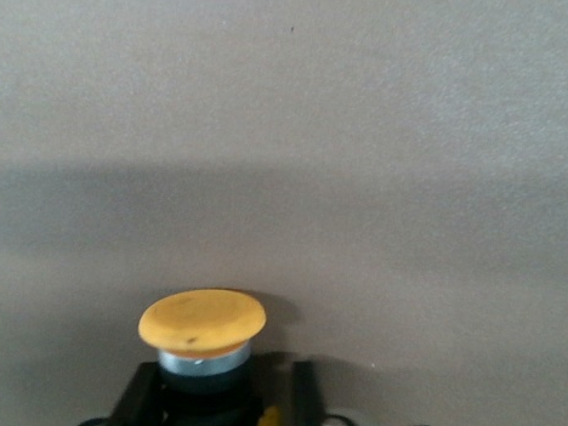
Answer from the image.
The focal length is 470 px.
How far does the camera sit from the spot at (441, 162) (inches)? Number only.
5.7
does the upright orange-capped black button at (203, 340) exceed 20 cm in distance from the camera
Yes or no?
no
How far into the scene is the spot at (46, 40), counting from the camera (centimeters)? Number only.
14.6
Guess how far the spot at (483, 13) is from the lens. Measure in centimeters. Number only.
13.7
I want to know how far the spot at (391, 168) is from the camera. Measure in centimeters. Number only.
14.5
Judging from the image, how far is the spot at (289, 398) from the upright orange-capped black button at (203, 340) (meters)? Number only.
0.046
